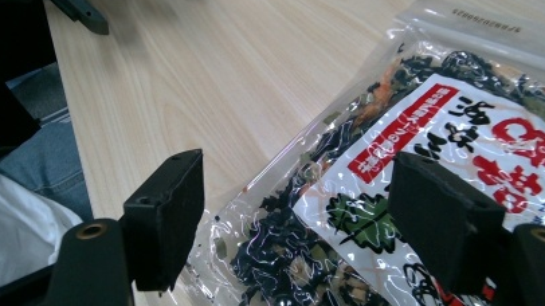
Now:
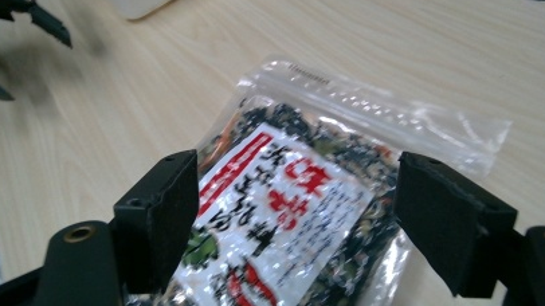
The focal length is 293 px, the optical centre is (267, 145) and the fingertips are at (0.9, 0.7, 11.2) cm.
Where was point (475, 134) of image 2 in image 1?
out of view
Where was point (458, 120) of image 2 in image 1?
out of view
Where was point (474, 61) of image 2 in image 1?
out of view
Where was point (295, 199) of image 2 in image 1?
[518, 171]
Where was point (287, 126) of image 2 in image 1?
[475, 79]
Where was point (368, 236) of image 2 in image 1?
out of view
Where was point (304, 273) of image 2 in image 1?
out of view
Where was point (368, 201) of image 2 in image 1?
out of view
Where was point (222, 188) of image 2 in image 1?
[398, 146]
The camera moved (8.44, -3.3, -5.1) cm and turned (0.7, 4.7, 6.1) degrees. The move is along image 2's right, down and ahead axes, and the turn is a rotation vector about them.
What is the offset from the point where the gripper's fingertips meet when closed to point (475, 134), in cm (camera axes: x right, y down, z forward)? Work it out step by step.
Same point in image 1: out of view, so can't triangulate
Estimated depth ≈ 20.8 cm
Right of the camera = (x − centre x) × depth ÷ focal length = (475 − 267) × 20.8 ÷ 293 = 14.8 cm
Down from the camera = (y − centre y) × depth ÷ focal length = (134 − 145) × 20.8 ÷ 293 = -0.8 cm
From the fingertips = (right, down, depth) − fingertips = (14.8, -0.8, 20.8) − (0.9, 0.7, 11.2) = (13.9, -1.5, 9.6) cm
If I closed now, would that point be between the fingertips? no
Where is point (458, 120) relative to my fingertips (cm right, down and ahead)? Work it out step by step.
Same point in image 1: out of view, so can't triangulate
Estimated depth ≈ 21.7 cm
Right of the camera = (x − centre x) × depth ÷ focal length = (458 − 267) × 21.7 ÷ 293 = 14.1 cm
Down from the camera = (y − centre y) × depth ÷ focal length = (120 − 145) × 21.7 ÷ 293 = -1.9 cm
From the fingertips = (right, down, depth) − fingertips = (14.1, -1.9, 21.7) − (0.9, 0.7, 11.2) = (13.2, -2.6, 10.5) cm
If I closed now, would that point be between the fingertips? no
